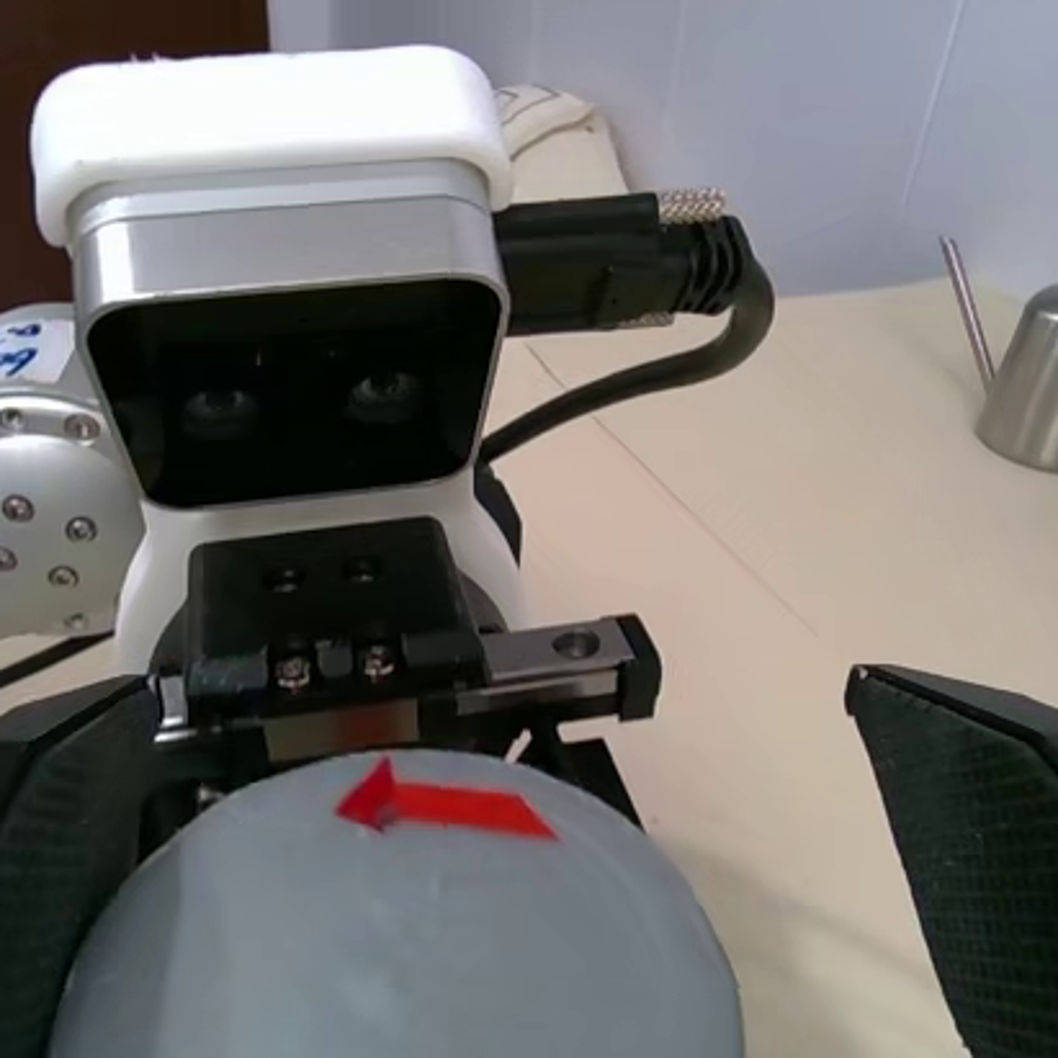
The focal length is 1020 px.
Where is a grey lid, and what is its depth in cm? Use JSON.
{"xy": [400, 1007], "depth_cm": 6.8}
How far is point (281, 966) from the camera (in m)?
0.073
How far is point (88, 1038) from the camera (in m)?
0.071
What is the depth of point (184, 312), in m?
0.098
